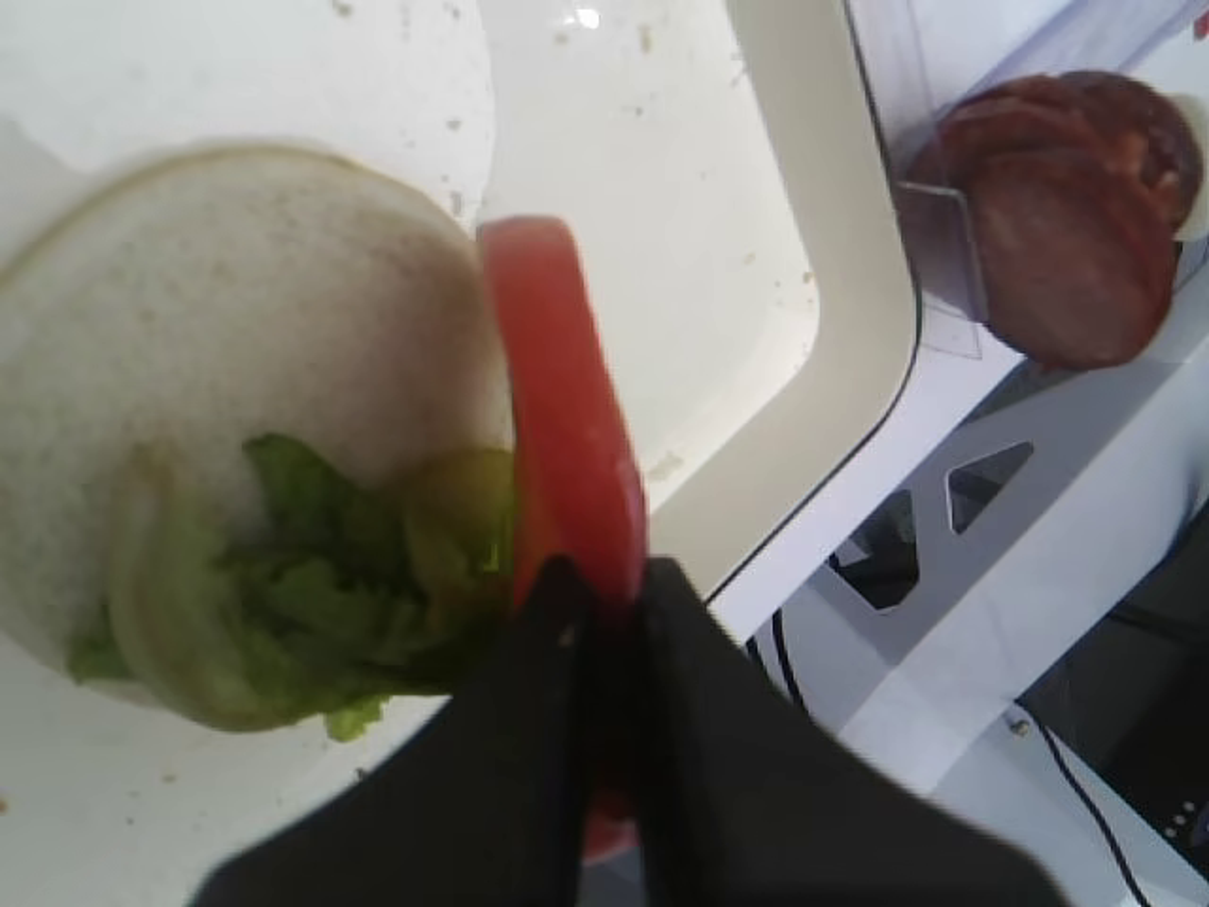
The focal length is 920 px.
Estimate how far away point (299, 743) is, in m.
0.193
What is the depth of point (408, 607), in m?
0.155
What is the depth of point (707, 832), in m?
0.060
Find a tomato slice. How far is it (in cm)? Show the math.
Location: (580, 499)
Opposite edges: (546, 219), (582, 574)
Apparent size = √((582 − 546)² + (574 − 219)²) = 357 px
Real size ≈ 4.6 cm
Depth = focal length × real size ÷ apparent size = 920 × 4.6 ÷ 357 = 11.9 cm
